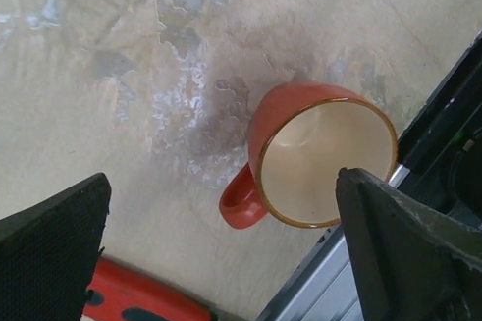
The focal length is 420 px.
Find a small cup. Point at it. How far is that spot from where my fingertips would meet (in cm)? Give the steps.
Where the fingertips would meet: at (230, 180), depth ~ 14.8 cm
Small cup: at (320, 132), depth ~ 23.3 cm
Forward = object depth - fingertip depth = 23.3 - 14.8 = 8.5 cm
Right of the fingertips ~ 4.5 cm
Down from the fingertips ~ -1.2 cm
Total distance = sqrt(forward**2 + right**2 + down**2) = sqrt(8.5**2 + 4.5**2 + (-1.2)**2) = 9.7 cm
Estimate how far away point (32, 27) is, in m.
0.182
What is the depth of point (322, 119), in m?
0.229
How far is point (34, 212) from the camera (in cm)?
10.4
